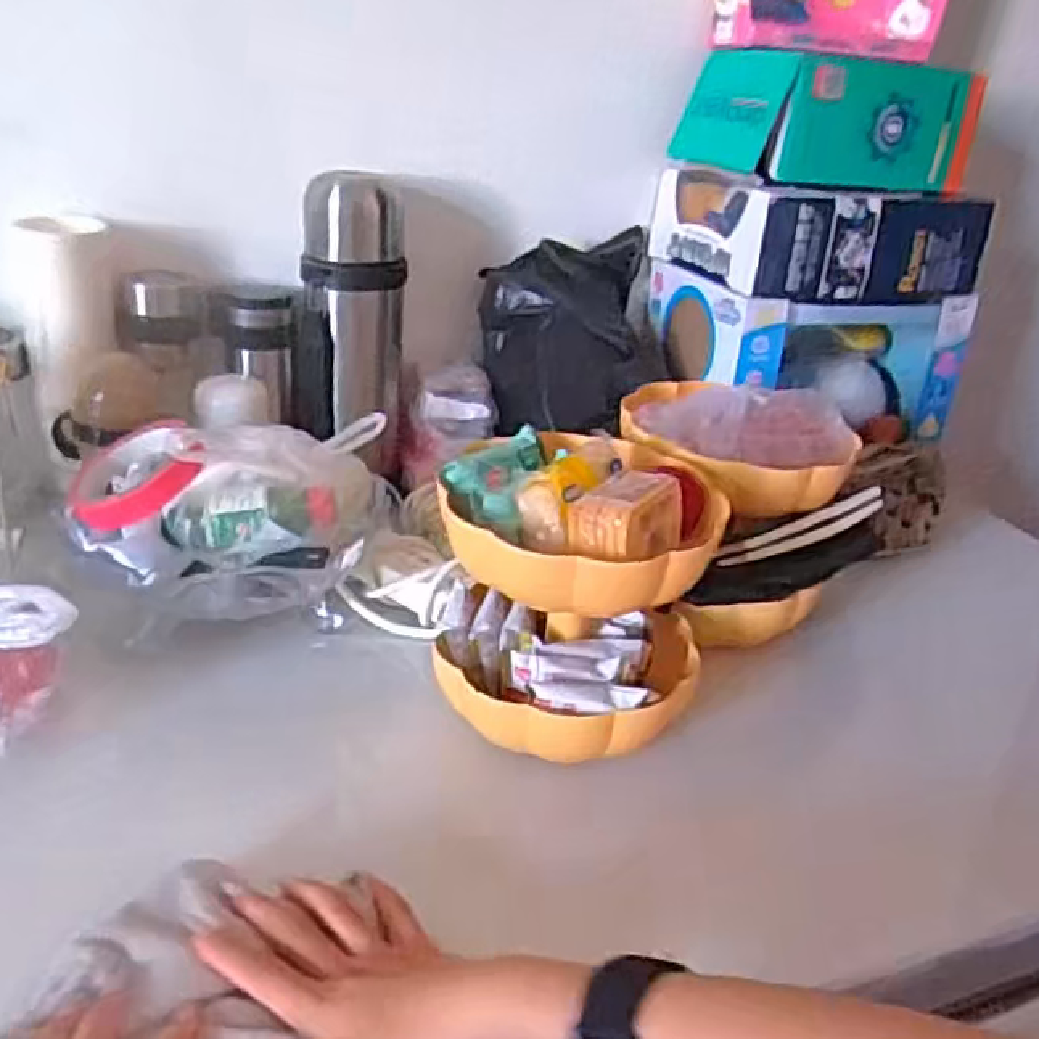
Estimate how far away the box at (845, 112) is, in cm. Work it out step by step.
Opposite edges: (684, 106), (975, 134)
Real size ≈ 28.6 cm
Size in pixels = sqrt((975 - 684)^2 + (134 - 106)^2) = 292 px
Focal length ≈ 950 px
Depth = focal length * real size / size in pixels = 950 * 28.6 / 292 = 93.0 cm
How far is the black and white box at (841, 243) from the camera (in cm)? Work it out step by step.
Opposite edges: (649, 226), (981, 264)
Real size ≈ 33.9 cm
Size in pixels = sqrt((981 - 649)^2 + (264 - 226)^2) = 334 px
Depth = focal length * real size / size in pixels = 950 * 33.9 / 334 = 96.4 cm
